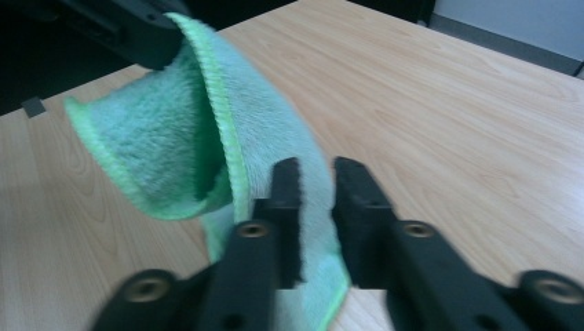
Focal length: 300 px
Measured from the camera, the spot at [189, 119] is 12.5 cm away.
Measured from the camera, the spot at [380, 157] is 28.9 cm away.
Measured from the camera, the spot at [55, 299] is 22.1 cm away.
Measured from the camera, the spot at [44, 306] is 21.8 cm away.
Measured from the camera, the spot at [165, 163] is 12.5 cm away.
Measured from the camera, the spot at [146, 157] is 12.0 cm away.
